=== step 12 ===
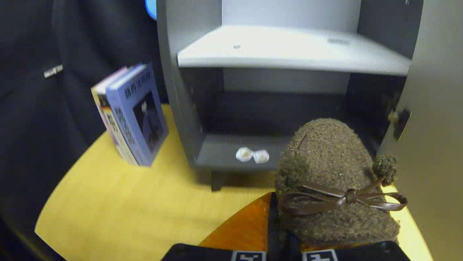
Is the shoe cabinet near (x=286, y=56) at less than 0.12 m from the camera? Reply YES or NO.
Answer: NO
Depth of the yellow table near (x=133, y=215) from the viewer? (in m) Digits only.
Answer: 0.409
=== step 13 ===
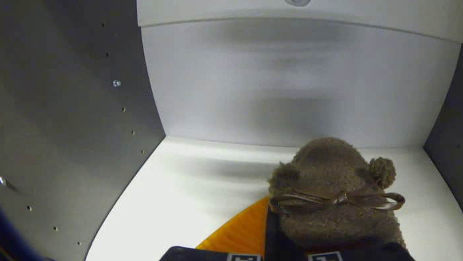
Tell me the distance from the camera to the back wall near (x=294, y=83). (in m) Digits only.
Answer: 0.187
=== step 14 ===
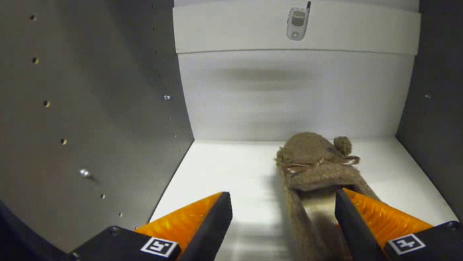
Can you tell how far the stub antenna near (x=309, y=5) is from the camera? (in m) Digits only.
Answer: 0.207
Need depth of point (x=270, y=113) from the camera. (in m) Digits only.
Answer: 0.307
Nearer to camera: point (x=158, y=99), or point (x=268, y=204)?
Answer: point (x=268, y=204)
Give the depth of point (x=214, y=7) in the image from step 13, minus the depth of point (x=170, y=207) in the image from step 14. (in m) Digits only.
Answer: -0.061
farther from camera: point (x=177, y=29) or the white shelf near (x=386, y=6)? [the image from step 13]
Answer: point (x=177, y=29)
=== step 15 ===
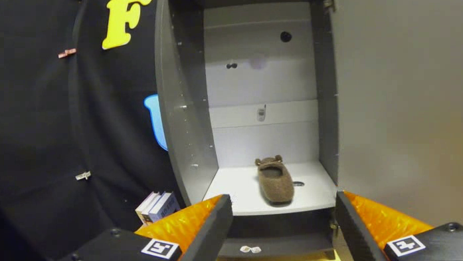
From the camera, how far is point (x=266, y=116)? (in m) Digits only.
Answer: 0.674
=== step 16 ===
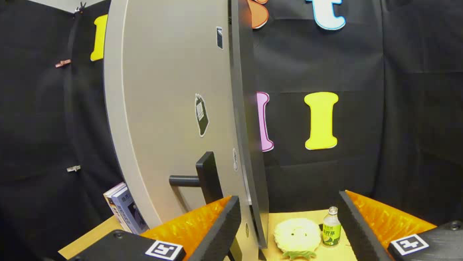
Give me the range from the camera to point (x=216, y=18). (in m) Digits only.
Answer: 0.334
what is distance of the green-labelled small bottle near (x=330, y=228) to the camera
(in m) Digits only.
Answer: 0.574
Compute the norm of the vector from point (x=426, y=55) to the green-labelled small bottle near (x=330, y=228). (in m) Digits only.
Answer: 0.831
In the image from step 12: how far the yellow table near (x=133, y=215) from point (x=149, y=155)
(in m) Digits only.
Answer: 0.190
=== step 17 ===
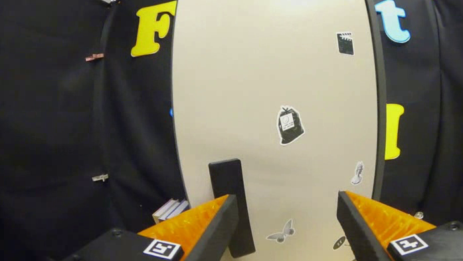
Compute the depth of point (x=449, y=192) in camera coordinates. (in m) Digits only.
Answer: 0.633
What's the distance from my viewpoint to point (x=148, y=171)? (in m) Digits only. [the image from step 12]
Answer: 0.522
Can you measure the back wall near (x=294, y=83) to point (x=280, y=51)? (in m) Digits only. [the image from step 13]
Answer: 0.036
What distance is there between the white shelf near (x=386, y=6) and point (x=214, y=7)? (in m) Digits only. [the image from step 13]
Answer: 0.149
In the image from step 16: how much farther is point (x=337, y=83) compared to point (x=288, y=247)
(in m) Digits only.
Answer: 0.310
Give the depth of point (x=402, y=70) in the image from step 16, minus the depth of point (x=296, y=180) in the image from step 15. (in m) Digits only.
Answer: 0.162
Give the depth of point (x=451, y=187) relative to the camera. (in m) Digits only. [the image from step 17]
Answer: 0.624
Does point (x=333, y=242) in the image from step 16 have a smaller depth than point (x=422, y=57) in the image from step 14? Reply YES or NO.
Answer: NO
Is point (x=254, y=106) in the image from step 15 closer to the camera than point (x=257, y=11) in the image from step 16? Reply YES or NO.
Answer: YES
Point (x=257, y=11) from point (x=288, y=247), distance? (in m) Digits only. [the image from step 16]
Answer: 1.061
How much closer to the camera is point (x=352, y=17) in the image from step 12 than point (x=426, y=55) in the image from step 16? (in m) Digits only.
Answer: 0.146
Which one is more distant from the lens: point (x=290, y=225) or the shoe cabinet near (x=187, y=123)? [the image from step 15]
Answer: point (x=290, y=225)
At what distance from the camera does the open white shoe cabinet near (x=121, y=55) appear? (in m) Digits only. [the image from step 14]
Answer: 0.174
